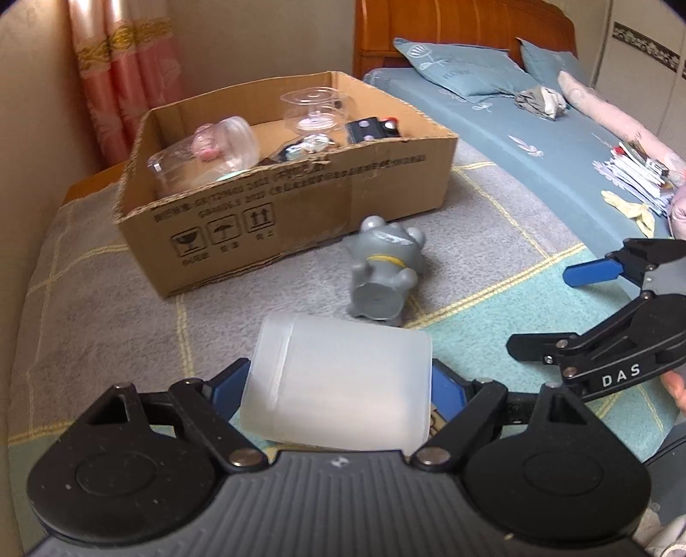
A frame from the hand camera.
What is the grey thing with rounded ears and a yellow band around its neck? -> It looks like a small grey animal figurine, perhaps a bear.
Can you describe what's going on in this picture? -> A gripper with blue pads holds a translucent whitish container above a cloth-covered table with a grey figurine and an open cardboard box of items, while another gripper reaches in from the right beside a bed with blue bedding.
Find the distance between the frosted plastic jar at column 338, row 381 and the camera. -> Looks like 0.122 meters.
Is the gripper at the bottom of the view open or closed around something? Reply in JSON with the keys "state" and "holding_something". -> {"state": "closed around an object", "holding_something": true}
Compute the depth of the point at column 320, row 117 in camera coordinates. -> Around 0.345 meters.
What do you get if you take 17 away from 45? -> 45 minus 17 is 28.
